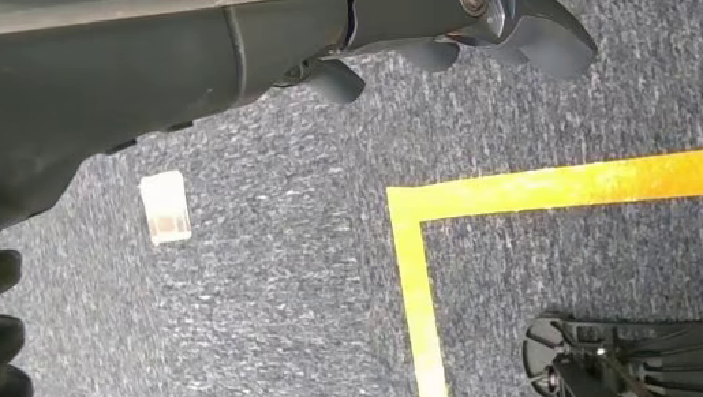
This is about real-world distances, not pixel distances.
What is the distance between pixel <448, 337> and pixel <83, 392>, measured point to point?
Estimated: 0.867 m.

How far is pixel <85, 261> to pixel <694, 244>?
Straight line: 1.048 m.

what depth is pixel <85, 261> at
Its depth is about 1.166 m.

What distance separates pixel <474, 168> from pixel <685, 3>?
They're about 0.257 m apart.

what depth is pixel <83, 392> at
1.220 m, roughly.

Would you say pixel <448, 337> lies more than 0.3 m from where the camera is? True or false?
True.

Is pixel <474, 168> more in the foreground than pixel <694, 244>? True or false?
False.

